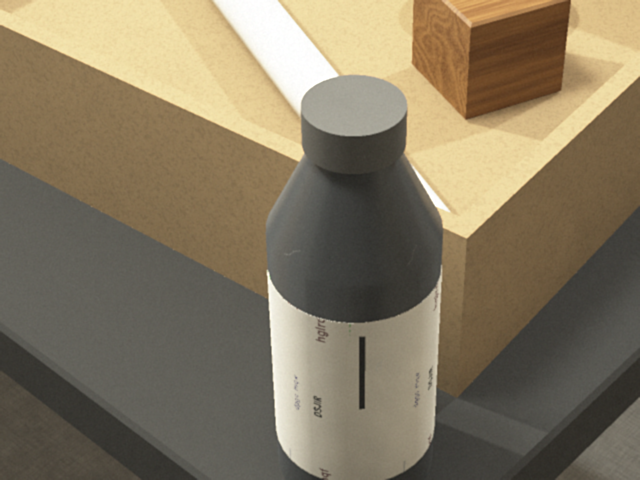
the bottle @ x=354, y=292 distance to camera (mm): 410
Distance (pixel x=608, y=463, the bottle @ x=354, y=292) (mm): 1172
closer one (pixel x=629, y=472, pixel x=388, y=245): pixel x=388, y=245
